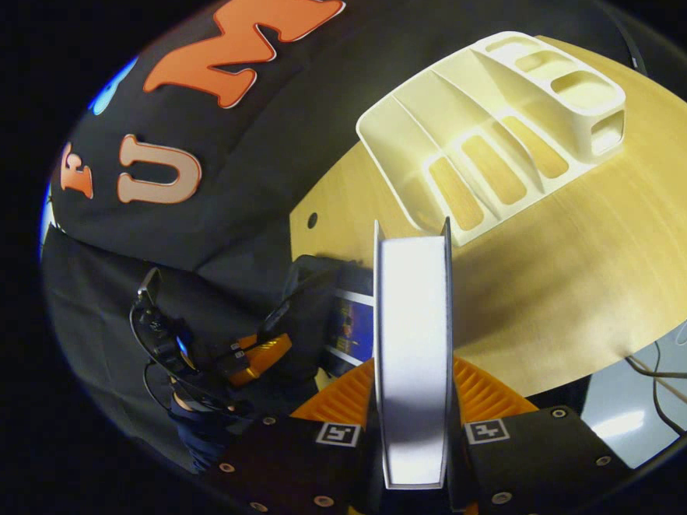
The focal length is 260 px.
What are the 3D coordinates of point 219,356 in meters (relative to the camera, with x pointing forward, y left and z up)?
(0.278, 0.174, -0.143)

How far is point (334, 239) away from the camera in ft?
2.140

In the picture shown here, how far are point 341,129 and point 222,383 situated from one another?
2.183 ft

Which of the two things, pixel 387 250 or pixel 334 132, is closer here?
pixel 387 250

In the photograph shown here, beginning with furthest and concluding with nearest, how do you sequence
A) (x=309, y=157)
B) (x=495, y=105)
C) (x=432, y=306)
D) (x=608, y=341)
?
(x=309, y=157)
(x=495, y=105)
(x=608, y=341)
(x=432, y=306)

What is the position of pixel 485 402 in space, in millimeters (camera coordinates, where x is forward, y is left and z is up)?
(79, -57, -74)

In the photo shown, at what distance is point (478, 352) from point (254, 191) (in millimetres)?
766

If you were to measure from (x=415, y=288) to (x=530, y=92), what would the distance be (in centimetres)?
35.0

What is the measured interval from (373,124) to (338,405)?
389mm

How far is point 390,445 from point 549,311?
284 mm

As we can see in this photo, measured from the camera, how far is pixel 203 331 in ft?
2.803

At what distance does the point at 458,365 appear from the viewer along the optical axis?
0.384 feet

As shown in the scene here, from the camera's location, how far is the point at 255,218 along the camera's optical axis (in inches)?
34.76

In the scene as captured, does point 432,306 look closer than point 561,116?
Yes

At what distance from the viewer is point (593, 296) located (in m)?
0.188

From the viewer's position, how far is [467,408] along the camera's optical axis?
0.078 m

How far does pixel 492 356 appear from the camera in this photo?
0.947 ft

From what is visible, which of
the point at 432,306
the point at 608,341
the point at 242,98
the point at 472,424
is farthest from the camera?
the point at 242,98

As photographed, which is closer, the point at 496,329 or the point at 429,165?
the point at 496,329

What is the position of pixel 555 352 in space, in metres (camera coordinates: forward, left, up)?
(0.216, -0.267, -0.148)

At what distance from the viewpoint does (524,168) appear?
0.932 ft

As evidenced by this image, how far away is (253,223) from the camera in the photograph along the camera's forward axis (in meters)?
0.907

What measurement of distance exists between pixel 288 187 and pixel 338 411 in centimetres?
77.9
